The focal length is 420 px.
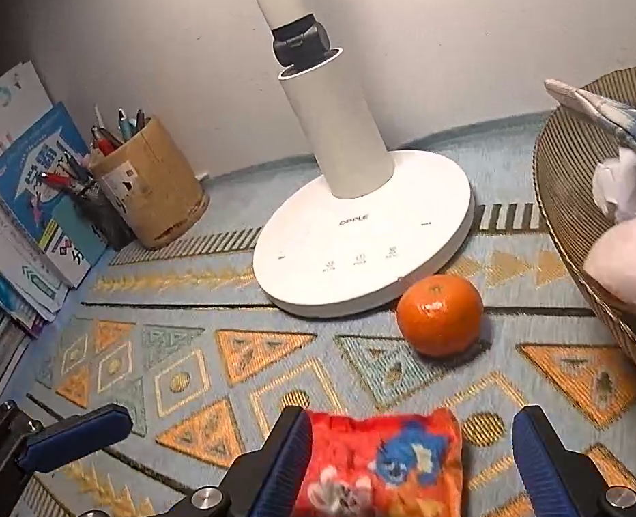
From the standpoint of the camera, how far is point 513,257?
218 mm

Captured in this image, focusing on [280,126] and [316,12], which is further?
[280,126]

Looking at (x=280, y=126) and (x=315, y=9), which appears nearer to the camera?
(x=315, y=9)

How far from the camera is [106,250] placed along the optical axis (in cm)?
55.1

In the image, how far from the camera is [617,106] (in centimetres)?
11.4

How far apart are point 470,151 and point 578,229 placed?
6.82 inches

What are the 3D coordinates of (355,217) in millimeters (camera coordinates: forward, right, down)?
(283, 25, -28)

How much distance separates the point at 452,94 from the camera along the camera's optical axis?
0.30 metres

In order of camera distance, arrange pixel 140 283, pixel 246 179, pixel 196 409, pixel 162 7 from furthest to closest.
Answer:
pixel 246 179 → pixel 140 283 → pixel 162 7 → pixel 196 409

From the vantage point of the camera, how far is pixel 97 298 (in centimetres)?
45.1

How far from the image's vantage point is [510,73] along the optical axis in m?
0.26

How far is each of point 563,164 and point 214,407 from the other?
9.29 inches

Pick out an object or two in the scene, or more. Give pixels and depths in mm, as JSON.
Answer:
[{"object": "red snack bag", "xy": [381, 472], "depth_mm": 142}]

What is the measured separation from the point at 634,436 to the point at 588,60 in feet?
0.81

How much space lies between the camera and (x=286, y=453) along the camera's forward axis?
0.310ft

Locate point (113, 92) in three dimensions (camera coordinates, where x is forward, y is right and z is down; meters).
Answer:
(0.441, -0.256, -0.202)

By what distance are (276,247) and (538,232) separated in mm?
177

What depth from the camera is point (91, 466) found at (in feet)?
0.84
